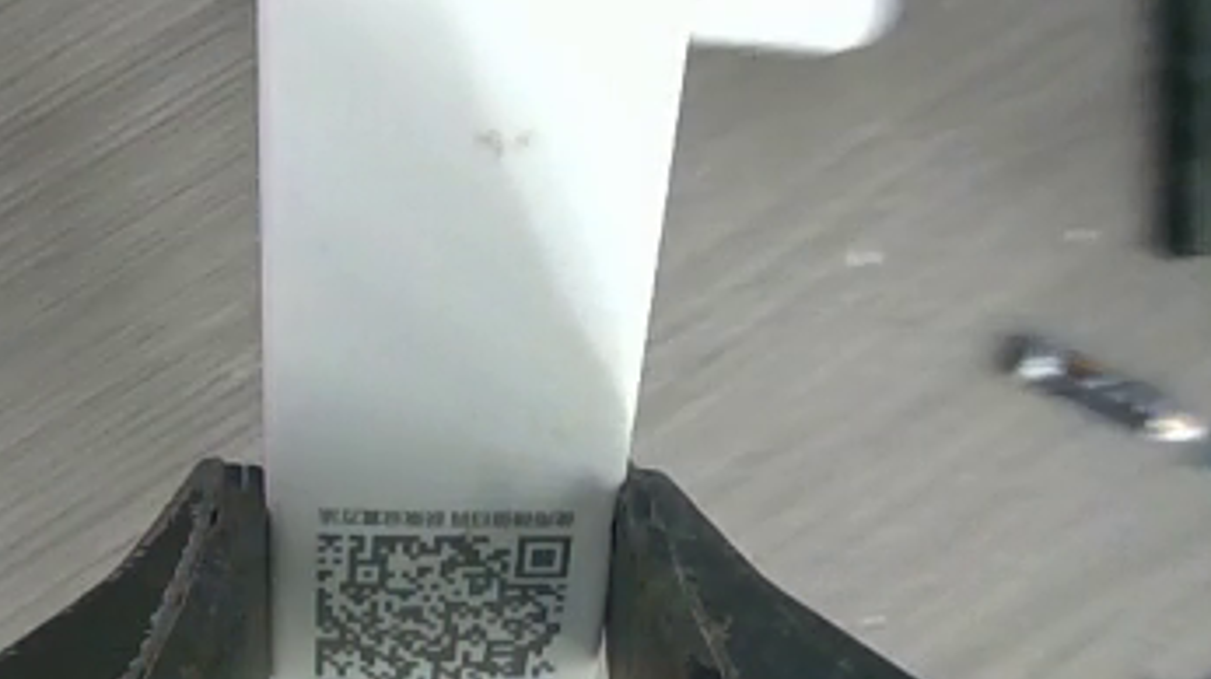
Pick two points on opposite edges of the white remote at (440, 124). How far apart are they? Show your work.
True size ≈ 3.4 cm
Opposite edges: (260, 124), (677, 124)
Size in pixels = 677 - 260 = 417 px
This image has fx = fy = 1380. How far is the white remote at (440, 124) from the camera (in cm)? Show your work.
Distance = focal length · true size / size in pixels = 1380 · 3.4 / 417 = 11.3 cm
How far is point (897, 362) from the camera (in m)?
0.29
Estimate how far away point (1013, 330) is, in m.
0.29
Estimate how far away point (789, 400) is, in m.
0.28
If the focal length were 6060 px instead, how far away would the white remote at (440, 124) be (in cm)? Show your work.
Distance = focal length · true size / size in pixels = 6060 · 3.4 / 417 = 49.4 cm
